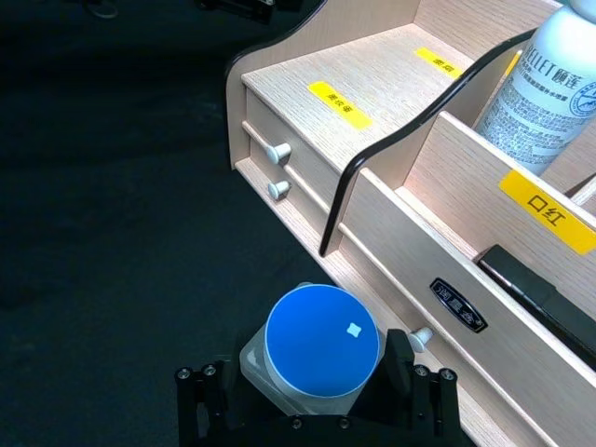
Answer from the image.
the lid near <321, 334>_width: 5.4 centimetres.
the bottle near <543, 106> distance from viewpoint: 16.6 centimetres.
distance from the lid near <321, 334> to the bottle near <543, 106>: 14.6 centimetres.
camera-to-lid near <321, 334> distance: 17.2 centimetres.
